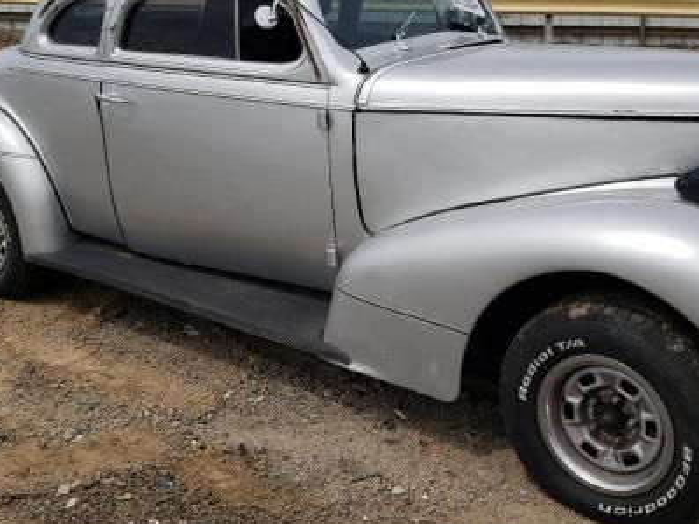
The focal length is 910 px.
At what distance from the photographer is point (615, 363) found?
276 centimetres

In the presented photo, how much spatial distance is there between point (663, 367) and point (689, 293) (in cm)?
24

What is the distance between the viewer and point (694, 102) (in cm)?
287

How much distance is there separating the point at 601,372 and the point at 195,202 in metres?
1.96

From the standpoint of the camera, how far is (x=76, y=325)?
15.2 feet

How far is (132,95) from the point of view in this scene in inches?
161

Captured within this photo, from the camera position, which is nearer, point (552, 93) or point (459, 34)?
point (552, 93)

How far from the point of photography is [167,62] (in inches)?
157

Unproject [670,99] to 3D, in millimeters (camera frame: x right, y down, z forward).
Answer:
(1050, -533, 2892)

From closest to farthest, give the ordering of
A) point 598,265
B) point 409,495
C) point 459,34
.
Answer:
point 598,265 < point 409,495 < point 459,34

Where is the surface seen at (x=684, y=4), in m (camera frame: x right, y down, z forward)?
(4.44, -3.41, 11.63)

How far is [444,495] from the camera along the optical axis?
318 centimetres

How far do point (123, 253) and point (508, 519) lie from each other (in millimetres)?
2341

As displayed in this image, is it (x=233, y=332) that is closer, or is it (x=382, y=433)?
(x=382, y=433)

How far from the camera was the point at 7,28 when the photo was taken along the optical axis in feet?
51.4

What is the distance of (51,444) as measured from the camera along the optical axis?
3.56 meters

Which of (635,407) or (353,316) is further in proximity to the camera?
(353,316)

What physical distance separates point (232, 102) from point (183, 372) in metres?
1.23

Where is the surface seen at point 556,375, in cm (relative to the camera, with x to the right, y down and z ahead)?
(66, 36, 290)

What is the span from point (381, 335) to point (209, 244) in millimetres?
1130

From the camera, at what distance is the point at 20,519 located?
3.10 metres

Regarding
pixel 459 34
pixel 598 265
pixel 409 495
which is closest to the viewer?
pixel 598 265

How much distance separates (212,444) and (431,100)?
5.04 ft
